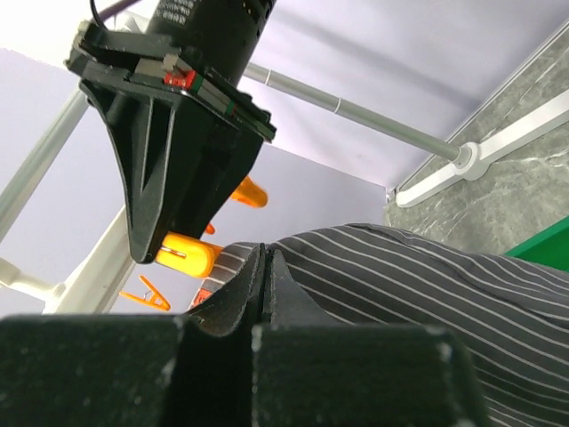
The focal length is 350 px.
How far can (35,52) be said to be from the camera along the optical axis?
717 millimetres

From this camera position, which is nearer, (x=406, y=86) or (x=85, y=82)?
(x=85, y=82)

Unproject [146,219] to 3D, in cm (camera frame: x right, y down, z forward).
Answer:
(-6.6, 0.2, 16.7)

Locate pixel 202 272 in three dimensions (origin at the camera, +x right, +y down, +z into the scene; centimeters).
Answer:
(-3.6, 2.5, 15.4)

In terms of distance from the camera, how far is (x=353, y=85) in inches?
26.01

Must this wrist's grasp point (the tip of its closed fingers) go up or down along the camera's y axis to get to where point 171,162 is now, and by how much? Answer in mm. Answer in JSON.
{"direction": "up", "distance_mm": 42}

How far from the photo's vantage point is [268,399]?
0.03m

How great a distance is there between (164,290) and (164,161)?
48.1 cm

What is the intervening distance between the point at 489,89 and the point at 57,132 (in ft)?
2.23

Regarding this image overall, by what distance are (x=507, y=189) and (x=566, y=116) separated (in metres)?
0.11

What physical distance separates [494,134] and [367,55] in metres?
0.25

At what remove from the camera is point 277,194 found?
2.452 feet

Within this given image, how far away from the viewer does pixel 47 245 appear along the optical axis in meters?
0.60

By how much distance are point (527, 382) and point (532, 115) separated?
17.00 inches

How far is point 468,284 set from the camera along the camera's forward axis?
0.545 feet

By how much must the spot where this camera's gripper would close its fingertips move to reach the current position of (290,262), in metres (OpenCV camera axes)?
(0.009, 0.003, 0.007)

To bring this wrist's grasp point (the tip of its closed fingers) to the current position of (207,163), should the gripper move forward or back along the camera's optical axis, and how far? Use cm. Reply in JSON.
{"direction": "forward", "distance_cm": 3.6}

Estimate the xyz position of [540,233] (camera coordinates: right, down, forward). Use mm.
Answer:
(262, 18, 350)

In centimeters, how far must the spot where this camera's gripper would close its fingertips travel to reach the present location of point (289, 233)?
56.0

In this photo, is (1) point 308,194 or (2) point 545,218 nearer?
(2) point 545,218

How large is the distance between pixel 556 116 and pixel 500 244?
0.17 meters

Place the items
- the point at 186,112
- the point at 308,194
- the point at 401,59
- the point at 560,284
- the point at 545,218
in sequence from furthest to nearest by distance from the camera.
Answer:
the point at 308,194 > the point at 401,59 > the point at 545,218 > the point at 560,284 > the point at 186,112

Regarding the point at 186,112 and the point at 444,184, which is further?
the point at 444,184

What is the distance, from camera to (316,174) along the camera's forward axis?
81.2cm

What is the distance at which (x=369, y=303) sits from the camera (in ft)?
0.51

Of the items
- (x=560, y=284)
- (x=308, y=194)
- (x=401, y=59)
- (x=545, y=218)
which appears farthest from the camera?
(x=308, y=194)

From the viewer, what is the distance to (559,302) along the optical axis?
6.59 inches
